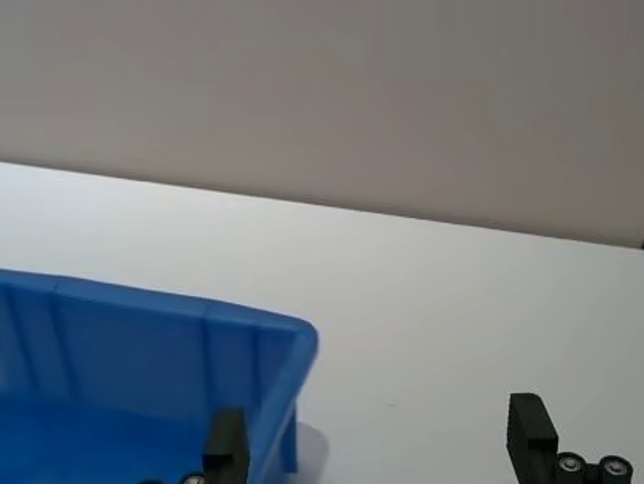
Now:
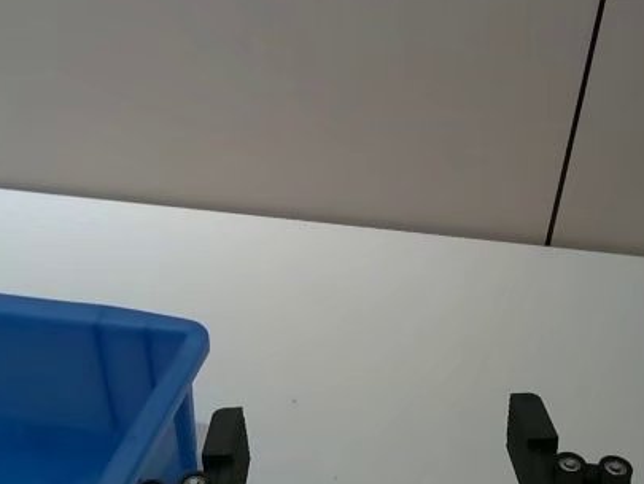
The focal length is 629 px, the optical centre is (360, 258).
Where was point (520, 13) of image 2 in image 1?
[634, 3]
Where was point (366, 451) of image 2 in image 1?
[469, 462]
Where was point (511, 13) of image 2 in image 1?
[624, 3]
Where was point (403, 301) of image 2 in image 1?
[496, 303]
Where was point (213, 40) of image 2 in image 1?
[307, 27]
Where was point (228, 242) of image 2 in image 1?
[313, 235]
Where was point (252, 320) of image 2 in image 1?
[342, 317]
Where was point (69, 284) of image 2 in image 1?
[158, 272]
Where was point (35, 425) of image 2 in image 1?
[134, 416]
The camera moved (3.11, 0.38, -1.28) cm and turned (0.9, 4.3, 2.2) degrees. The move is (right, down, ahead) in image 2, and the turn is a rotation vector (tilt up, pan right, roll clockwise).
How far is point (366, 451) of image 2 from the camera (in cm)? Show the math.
In image 1: (469, 462)
Lens distortion: small
Without the rotation = (469, 462) rotated by (-0.9, -4.3, -2.2) degrees = (429, 467)
Disparity in x = 429 - 366 = 63 px
Pixels from centre = 429 - 360 = 69 px
Depth = (focal length * move right - pixels from centre * move ahead) / disparity = (629 * 3.11 - 69 * (-1.28)) / 63 = (1956.19 - (-88.32)) / 63 = 2044.51 / 63 = 32.5 cm
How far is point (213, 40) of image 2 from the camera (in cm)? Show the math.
In image 1: (307, 27)
Lens distortion: small
Without the rotation = (307, 27) rotated by (-0.9, -4.3, -2.2) degrees = (251, 39)
Disparity in x = 251 - 213 = 38 px
Pixels from centre = 251 - 360 = -109 px
Depth = (focal length * move right - pixels from centre * move ahead) / disparity = (629 * 3.11 - (-109) * (-1.28)) / 38 = (1956.19 - 139.52) / 38 = 1816.67 / 38 = 47.8 cm
